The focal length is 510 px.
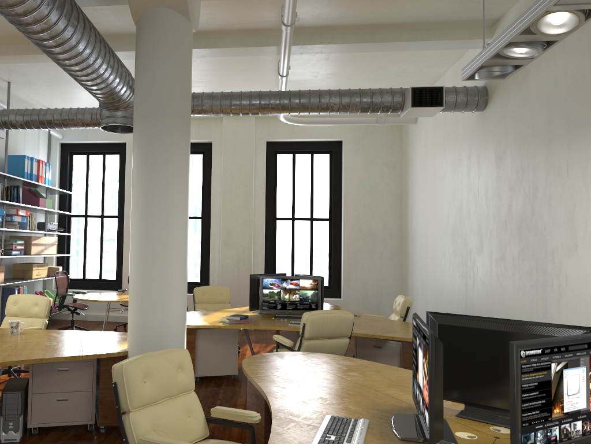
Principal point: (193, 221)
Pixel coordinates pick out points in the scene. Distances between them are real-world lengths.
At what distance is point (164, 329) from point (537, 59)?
4642mm

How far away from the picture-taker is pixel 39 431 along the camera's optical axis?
451 cm

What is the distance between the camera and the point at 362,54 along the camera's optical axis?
7273 mm

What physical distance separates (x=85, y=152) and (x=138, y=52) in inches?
296

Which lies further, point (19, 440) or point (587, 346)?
point (19, 440)

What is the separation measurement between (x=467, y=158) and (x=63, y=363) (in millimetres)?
5905

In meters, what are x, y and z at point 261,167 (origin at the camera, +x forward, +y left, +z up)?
(10.86, -1.45, 1.14)

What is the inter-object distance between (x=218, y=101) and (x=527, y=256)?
4027 millimetres

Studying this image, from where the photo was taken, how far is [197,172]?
1792 cm

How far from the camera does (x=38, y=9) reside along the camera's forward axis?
3797 millimetres

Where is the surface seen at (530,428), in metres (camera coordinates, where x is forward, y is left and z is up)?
(2.10, -1.38, -0.84)

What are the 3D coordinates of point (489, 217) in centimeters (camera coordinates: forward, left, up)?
(630, -365, 6)

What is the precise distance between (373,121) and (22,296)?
272 inches

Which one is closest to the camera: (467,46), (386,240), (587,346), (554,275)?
(587,346)

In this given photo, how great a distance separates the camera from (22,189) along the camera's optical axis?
9888 mm

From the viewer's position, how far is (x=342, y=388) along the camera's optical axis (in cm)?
338

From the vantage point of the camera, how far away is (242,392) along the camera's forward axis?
19.2ft

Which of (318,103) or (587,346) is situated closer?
(587,346)

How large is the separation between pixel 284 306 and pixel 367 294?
4356 millimetres

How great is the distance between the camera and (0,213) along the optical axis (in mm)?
8391

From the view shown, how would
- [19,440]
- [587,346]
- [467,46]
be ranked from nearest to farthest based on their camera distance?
1. [587,346]
2. [19,440]
3. [467,46]

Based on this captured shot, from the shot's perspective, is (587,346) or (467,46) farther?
(467,46)

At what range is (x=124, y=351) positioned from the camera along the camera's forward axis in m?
4.43
